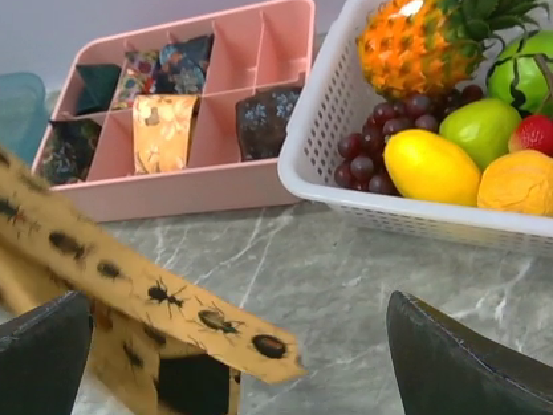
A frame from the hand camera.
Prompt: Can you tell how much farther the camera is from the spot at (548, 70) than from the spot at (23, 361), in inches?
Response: 13.0 in.

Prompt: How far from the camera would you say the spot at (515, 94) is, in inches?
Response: 18.2 in.

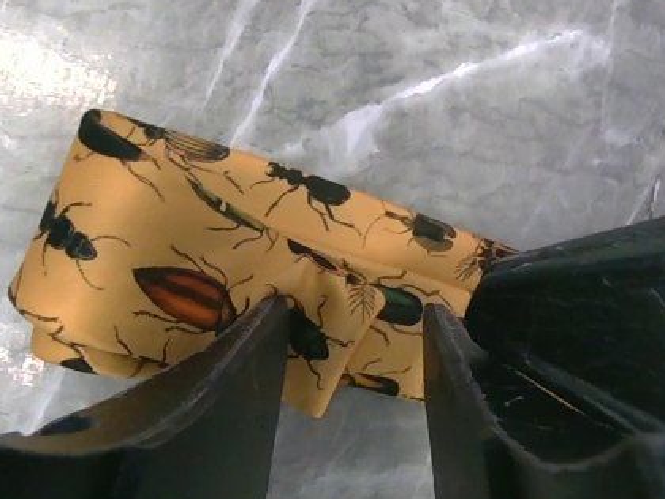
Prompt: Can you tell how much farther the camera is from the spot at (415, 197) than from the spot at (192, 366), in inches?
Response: 2.8 in.

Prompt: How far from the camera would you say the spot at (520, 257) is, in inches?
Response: 4.0 in.

